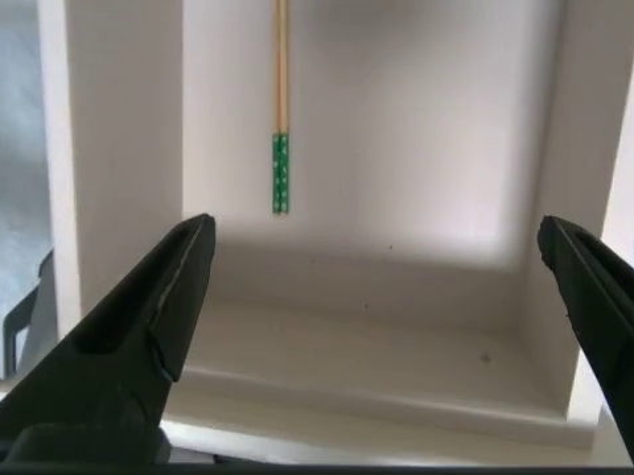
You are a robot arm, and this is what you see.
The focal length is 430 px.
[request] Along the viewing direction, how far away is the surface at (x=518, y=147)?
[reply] 0.354 m
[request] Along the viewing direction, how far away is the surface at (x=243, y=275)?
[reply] 0.435 m
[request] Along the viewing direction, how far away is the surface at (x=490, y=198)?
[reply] 0.369 m
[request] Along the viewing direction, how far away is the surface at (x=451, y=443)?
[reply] 0.252 m
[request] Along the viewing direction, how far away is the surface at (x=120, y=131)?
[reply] 0.349 m
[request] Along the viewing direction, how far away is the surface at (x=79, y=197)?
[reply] 0.318 m
